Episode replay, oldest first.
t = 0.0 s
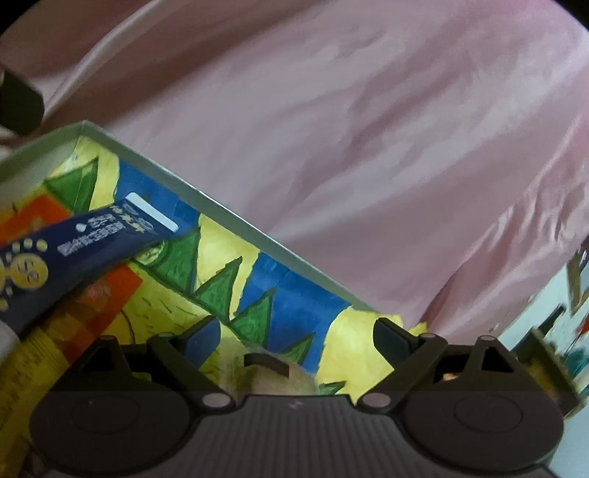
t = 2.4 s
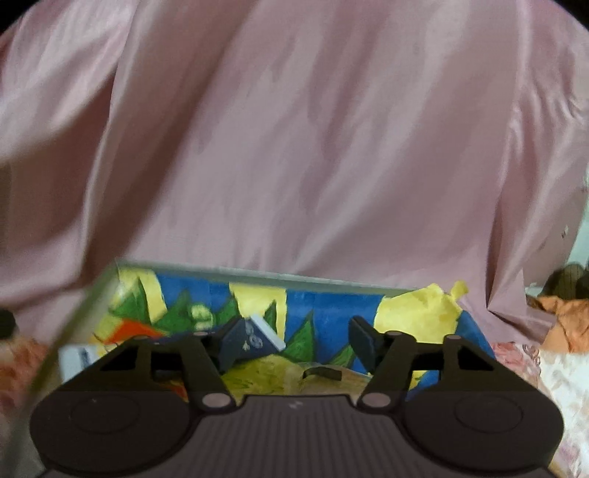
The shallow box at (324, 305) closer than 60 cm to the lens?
yes
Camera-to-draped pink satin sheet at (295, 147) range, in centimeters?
27.2 cm
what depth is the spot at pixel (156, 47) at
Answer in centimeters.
14.4 cm
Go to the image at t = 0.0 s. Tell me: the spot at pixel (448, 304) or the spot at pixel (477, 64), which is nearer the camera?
the spot at pixel (477, 64)
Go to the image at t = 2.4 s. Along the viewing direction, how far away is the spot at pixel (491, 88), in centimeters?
23.0 cm
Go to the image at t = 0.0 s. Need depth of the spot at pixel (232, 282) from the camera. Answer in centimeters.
20.1 cm
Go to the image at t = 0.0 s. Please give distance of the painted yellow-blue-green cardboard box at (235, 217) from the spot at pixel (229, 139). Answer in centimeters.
9.1 cm
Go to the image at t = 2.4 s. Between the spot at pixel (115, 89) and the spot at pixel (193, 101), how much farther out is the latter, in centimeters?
11.7 cm
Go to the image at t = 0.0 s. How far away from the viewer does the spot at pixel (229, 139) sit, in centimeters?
24.0 cm
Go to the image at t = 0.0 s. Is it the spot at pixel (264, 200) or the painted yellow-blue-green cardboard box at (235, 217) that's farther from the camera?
the spot at pixel (264, 200)
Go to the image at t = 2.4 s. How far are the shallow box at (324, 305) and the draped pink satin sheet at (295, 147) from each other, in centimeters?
16.5 cm
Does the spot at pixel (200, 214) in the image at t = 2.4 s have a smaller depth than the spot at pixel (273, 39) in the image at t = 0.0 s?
no
